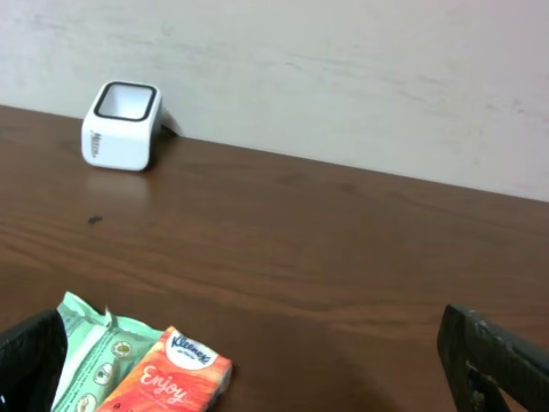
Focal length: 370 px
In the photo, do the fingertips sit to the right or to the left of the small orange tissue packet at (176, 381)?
right
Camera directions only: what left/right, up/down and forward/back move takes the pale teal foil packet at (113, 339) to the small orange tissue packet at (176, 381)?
right 1.8 inches, down 0.6 inches and back 0.9 inches
